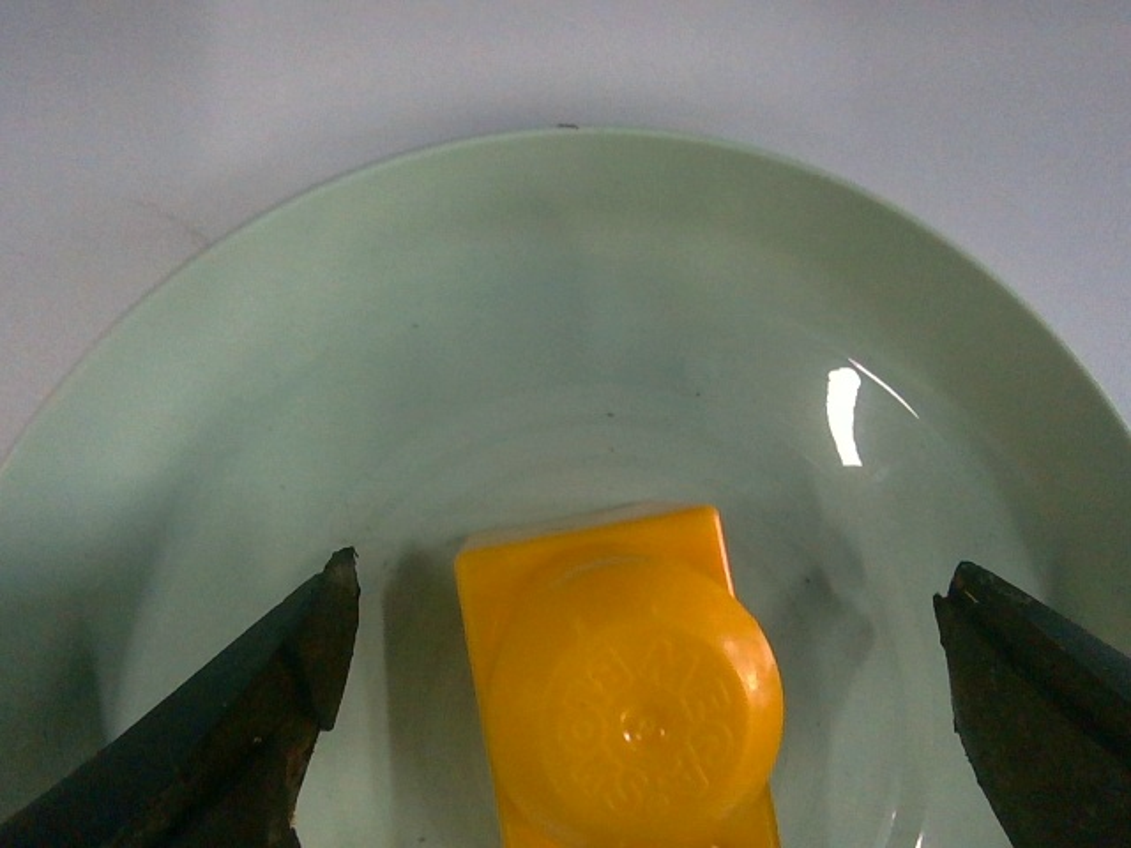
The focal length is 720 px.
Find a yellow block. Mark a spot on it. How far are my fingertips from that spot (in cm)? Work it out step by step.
Where the fingertips would meet: at (647, 600), depth ≈ 10.0 cm
Yellow block: at (621, 681), depth ≈ 7.5 cm
Forward = object depth - fingertip depth = 7.5 - 10.0 = -2.5 cm
Right of the fingertips ≈ -0.5 cm
Down from the fingertips ≈ 0.3 cm
Distance = sqrt(forward^2 + right^2 + down^2) = sqrt((-2.5)^2 + (-0.5)^2 + 0.3^2) = 2.6 cm
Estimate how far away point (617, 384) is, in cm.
11.6
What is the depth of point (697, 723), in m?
0.075
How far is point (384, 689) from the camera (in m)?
0.108
